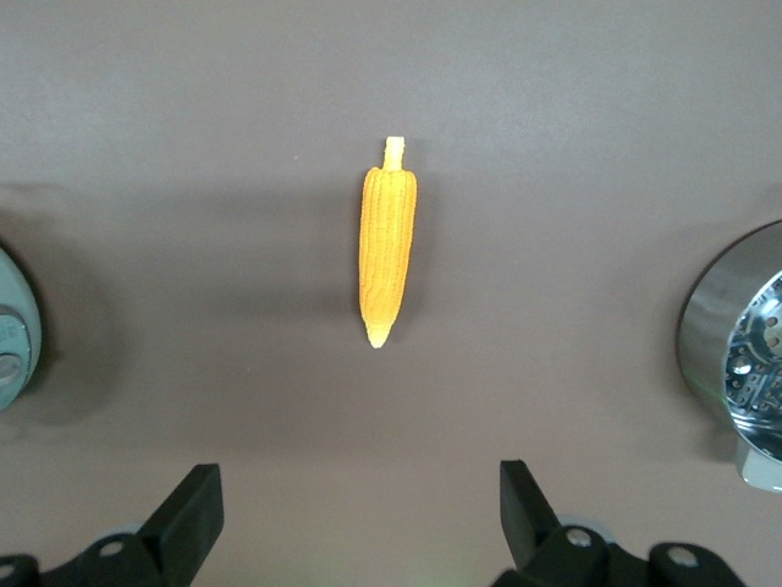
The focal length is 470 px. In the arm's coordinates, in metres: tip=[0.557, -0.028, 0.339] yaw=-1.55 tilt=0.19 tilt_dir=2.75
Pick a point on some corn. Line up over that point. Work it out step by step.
Corn: pixel (387, 245)
Where the gripper would land: (402, 268)
Error right in the picture ≈ -0.014 m
Error up in the picture ≈ 0.023 m
Picture right, in the arm's axes = (cos(yaw), sin(yaw)) = (cos(-1.55), sin(-1.55)) = (0.021, -1.000)
Picture up, in the arm's axes = (-sin(yaw), cos(yaw)) = (1.000, 0.021)
Move = error right · picture right + error up · picture up = -0.014 · (0.021, -1.000) + 0.023 · (1.000, 0.021) = (0.023, 0.014) m
Target = tip + move = (0.557, -0.028) + (0.023, 0.014) = (0.580, -0.014) m
Length of the move = √(0.023² + 0.014²) = 0.027 m
Lined up before the move (within 0.02 m)? 0.027 ≥ 0.02, so no
